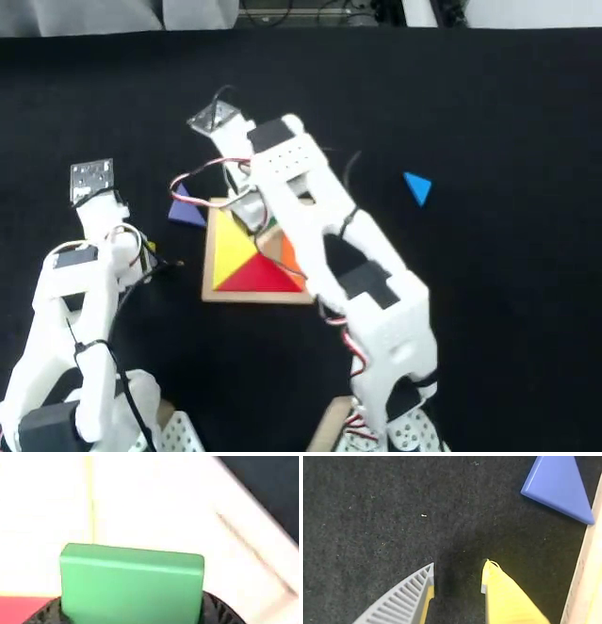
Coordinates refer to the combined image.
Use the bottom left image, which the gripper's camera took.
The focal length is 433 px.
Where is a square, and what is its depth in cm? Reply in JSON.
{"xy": [132, 608], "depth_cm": 11.7}
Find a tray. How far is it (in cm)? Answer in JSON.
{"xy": [162, 474], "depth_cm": 15.1}
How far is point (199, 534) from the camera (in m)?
0.160
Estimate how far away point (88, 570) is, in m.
0.114
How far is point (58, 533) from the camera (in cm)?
15.8
